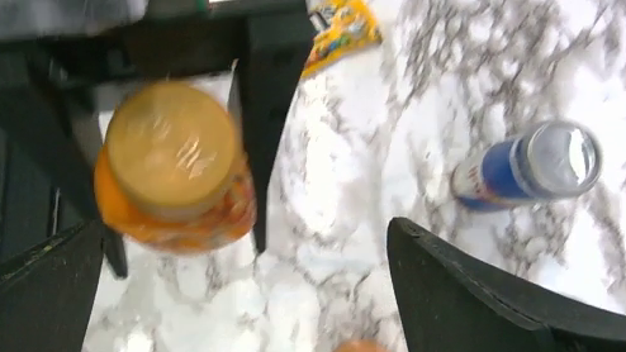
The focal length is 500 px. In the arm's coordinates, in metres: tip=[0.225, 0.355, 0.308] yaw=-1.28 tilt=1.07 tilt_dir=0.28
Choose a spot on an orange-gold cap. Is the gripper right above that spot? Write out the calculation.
Orange-gold cap: pixel (171, 139)
Going straight down, the gripper lands at: (245, 238)
Error right in the picture ≈ -0.020 m
Error up in the picture ≈ 0.026 m
Picture right, in the arm's axes = (cos(yaw), sin(yaw)) = (cos(-1.28), sin(-1.28)) = (0.287, -0.958)
Picture up, in the arm's axes = (-sin(yaw), cos(yaw)) = (0.958, 0.287)
Move = error right * picture right + error up * picture up = -0.020 * (0.287, -0.958) + 0.026 * (0.958, 0.287) = (0.019, 0.027) m
New position = tip + move = (0.225, 0.355) + (0.019, 0.027) = (0.244, 0.382) m
Distance to move = sqrt(0.019^2 + 0.027^2) = 0.033 m
Lined up (within 0.02 m)? 0.033 >= 0.02, so no
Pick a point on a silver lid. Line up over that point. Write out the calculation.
Silver lid: pixel (565, 156)
Going straight down, the gripper lands at: (245, 238)
Error right in the picture ≈ 0.201 m
Error up in the picture ≈ 0.056 m
Picture right, in the arm's axes = (cos(yaw), sin(yaw)) = (cos(-1.28), sin(-1.28)) = (0.287, -0.958)
Picture up, in the arm's axes = (-sin(yaw), cos(yaw)) = (0.958, 0.287)
Move = error right * picture right + error up * picture up = 0.201 * (0.287, -0.958) + 0.056 * (0.958, 0.287) = (0.111, -0.176) m
New position = tip + move = (0.225, 0.355) + (0.111, -0.176) = (0.336, 0.179) m
Distance to move = sqrt(0.111^2 + (-0.176)^2) = 0.208 m
Lined up before moving (within 0.02 m)? 0.208 >= 0.02, so no
